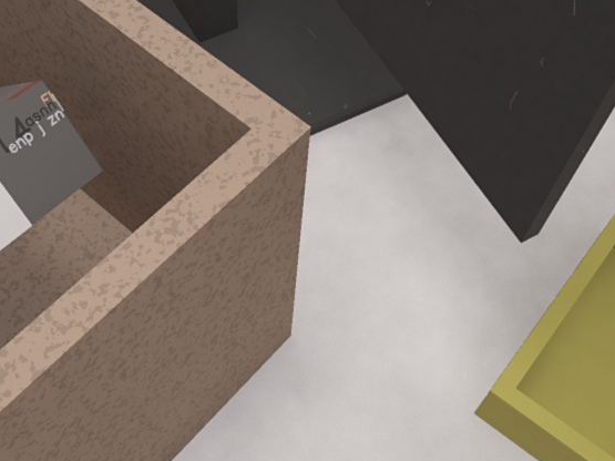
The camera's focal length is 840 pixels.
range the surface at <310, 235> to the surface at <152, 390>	0.162 m.
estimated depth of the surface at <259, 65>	0.480 m.
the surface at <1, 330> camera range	0.399 m.
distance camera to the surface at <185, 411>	0.346 m.
